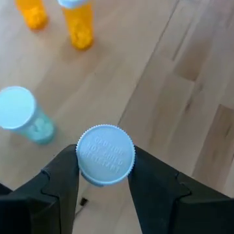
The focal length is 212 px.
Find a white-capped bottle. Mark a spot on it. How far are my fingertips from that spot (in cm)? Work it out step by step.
Where the fingertips would meet: pixel (106, 155), depth ≈ 11.0 cm
White-capped bottle: pixel (104, 153), depth ≈ 9.2 cm
Ahead = object depth - fingertip depth = 9.2 - 11.0 = -1.8 cm
Right of the fingertips ≈ -0.2 cm
Down from the fingertips ≈ -0.4 cm
Straight-line distance = √(ahead² + right² + down²) = √((-1.8)² + (-0.2)² + (-0.4)²) = 1.9 cm
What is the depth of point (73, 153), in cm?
9.2
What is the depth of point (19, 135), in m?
0.181
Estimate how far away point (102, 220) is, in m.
0.292
